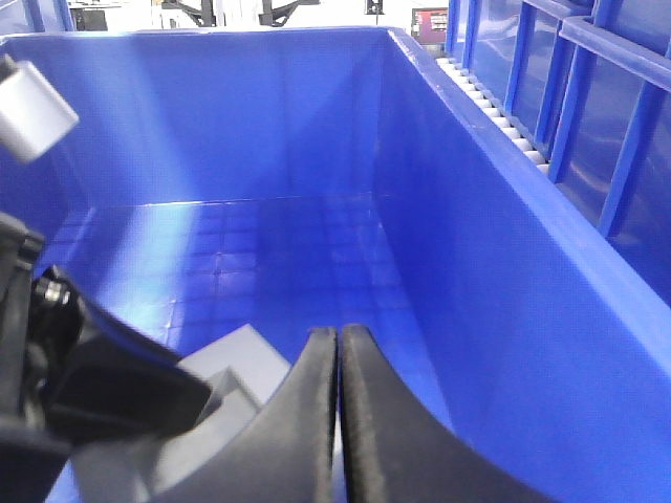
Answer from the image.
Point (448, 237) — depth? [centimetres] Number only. 30.8
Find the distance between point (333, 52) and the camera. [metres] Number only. 0.463
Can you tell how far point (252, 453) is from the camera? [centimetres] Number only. 6.9
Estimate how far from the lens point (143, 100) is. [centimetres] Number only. 47.0
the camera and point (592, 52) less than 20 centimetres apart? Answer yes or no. no
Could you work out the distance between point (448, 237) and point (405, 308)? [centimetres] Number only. 10.2
